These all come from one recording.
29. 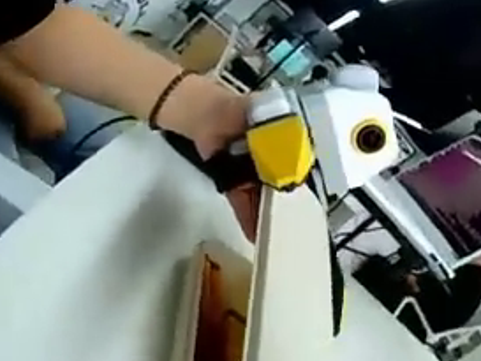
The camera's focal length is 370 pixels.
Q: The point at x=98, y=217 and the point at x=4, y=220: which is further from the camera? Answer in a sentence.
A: It's the point at x=4, y=220.
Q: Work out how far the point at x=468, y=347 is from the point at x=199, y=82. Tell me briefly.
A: 351.2 cm or so.
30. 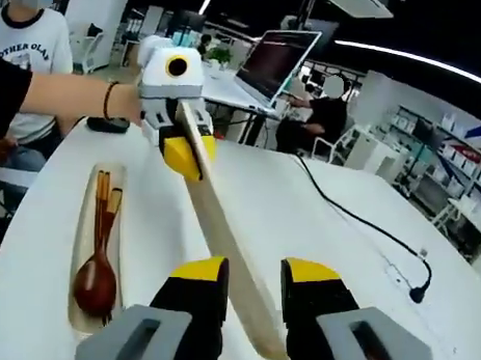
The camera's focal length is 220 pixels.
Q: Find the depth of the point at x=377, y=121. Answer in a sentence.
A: It's about 437.7 cm away.
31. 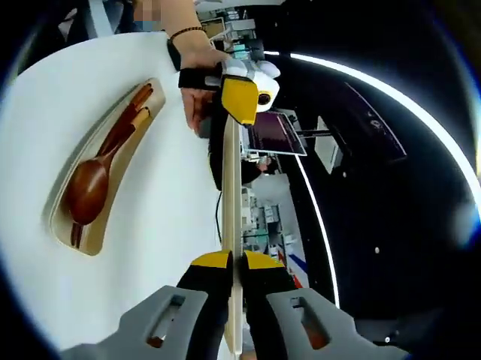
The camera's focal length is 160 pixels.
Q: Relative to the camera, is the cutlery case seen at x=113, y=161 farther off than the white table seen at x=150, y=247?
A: no
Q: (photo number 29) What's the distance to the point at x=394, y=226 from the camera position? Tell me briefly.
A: 47.2 cm.
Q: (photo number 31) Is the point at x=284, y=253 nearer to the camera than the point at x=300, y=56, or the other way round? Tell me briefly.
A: The point at x=300, y=56, by the look of it.
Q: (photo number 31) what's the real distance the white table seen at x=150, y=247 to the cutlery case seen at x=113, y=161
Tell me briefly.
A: About 12.2 cm, straight-line.
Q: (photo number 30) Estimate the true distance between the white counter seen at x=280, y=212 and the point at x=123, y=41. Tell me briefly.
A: Close to 556.5 cm.
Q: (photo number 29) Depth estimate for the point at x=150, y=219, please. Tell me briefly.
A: 25.7 cm, roughly.
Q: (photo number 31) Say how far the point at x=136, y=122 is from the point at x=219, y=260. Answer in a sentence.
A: It's about 18.6 cm.
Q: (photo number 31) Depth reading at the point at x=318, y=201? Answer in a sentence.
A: Its depth is about 374.9 cm.
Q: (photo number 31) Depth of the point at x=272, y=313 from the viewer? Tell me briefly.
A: 4.4 cm or so.
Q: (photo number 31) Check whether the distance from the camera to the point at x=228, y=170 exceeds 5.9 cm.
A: yes
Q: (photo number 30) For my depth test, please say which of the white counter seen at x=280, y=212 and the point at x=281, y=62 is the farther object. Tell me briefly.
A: The point at x=281, y=62, by depth.
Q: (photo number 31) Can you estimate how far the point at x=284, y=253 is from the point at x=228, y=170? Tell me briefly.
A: Somewhere around 527.6 cm.
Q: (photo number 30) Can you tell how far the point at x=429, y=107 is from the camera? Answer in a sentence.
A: The camera is 329.2 cm from the point at x=429, y=107.
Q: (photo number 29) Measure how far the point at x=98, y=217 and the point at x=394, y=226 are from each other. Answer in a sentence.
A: I get 39.2 cm.
